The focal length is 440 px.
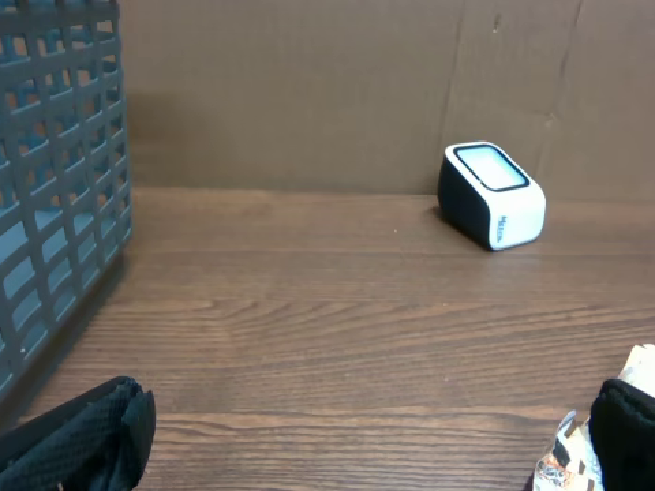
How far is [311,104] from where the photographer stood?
576 mm

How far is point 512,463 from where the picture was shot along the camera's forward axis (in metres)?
0.267

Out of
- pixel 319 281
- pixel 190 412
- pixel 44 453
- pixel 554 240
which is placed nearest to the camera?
pixel 44 453

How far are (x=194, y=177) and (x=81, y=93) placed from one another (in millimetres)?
318

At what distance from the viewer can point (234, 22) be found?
1.743 ft

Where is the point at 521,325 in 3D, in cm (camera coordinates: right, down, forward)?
(17.4, 7.1, 38.3)

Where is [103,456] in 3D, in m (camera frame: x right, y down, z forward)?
(-0.042, 0.039, 0.084)

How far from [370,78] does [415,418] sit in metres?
0.421

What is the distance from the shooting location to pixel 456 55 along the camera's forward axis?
1.779 ft

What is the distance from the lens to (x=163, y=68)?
0.559m

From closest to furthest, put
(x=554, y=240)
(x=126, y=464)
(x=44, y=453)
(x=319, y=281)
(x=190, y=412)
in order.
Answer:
1. (x=44, y=453)
2. (x=126, y=464)
3. (x=190, y=412)
4. (x=319, y=281)
5. (x=554, y=240)

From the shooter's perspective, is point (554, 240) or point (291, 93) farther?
point (291, 93)

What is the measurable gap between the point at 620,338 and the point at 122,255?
48.1cm

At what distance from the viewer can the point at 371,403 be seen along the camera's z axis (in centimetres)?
30.7

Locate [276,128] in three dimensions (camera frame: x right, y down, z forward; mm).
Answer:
(-67, -154, 593)

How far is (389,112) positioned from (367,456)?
1.431 ft

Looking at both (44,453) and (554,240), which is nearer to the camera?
(44,453)

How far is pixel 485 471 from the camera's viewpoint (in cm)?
26.3

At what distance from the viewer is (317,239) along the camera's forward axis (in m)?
0.507

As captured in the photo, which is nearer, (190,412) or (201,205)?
(190,412)

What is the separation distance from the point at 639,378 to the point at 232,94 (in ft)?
1.713

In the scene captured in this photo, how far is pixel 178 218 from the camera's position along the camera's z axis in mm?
541

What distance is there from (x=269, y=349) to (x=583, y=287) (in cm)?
32.2
